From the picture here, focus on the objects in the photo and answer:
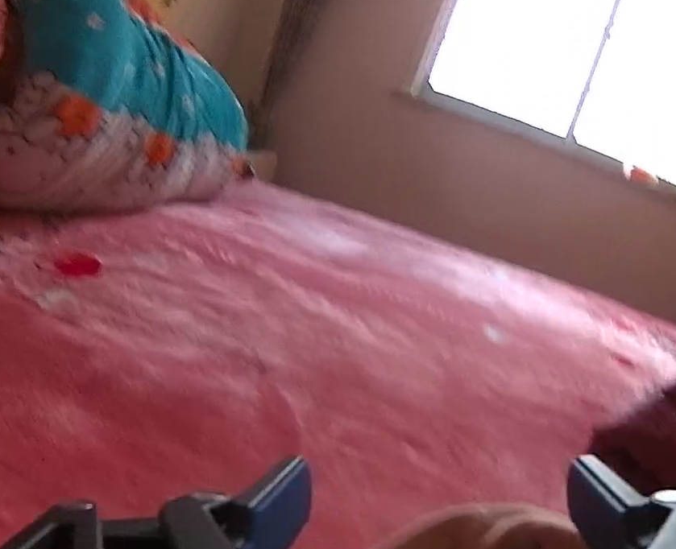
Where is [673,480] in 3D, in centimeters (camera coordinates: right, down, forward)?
(29.3, 18.2, 44.9)

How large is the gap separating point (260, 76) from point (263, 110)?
0.495 ft

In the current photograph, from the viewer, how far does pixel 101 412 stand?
0.436 meters

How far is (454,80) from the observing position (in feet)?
7.765

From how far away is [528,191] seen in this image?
230.9 centimetres

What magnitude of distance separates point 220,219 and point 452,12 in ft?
5.557

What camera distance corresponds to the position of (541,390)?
689mm

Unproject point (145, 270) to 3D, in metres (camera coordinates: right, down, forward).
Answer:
(-0.236, -0.008, 0.710)

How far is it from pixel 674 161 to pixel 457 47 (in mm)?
1036

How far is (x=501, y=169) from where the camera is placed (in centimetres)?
231.7

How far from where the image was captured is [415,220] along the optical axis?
7.911ft

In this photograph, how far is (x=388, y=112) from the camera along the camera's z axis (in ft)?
7.749

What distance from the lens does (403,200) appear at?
2.407 metres

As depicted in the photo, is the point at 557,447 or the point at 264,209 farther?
the point at 264,209

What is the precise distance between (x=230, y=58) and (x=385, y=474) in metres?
2.231

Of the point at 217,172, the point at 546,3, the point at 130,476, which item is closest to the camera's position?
the point at 130,476

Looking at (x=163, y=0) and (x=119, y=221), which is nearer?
(x=119, y=221)

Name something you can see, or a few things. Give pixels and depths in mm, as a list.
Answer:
- pink plush bedspread (124,375): 496 mm
